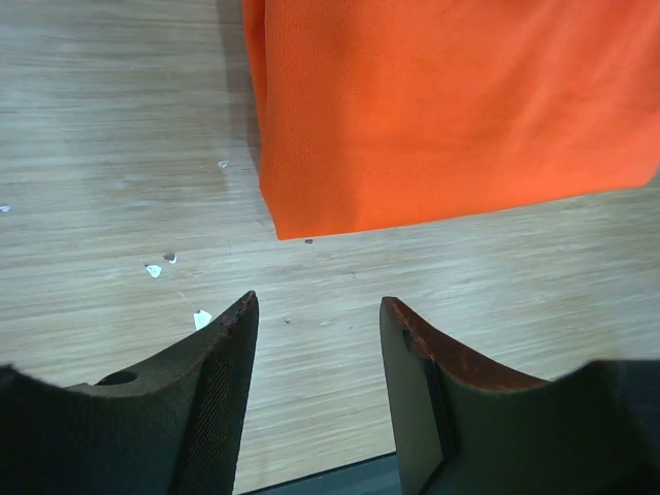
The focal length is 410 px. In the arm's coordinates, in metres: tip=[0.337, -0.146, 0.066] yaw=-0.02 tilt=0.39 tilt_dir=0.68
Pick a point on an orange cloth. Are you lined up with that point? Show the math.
Orange cloth: pixel (420, 110)
Going straight down, the gripper lands at: (298, 247)
Gap right in the picture ≈ 0.048 m
Gap up in the picture ≈ 0.056 m
Picture right, in the arm's axes = (cos(yaw), sin(yaw)) = (cos(-0.02), sin(-0.02)) = (1.000, -0.020)
Picture up, in the arm's axes = (-sin(yaw), cos(yaw)) = (0.020, 1.000)
Move = gap right × picture right + gap up × picture up = 0.048 × (1.000, -0.020) + 0.056 × (0.020, 1.000) = (0.049, 0.055) m
Target = tip + move = (0.337, -0.146) + (0.049, 0.055) = (0.386, -0.091) m
Distance to move = √(0.049² + 0.055²) = 0.074 m
Lined up (within 0.02 m)? 0.074 ≥ 0.02, so no
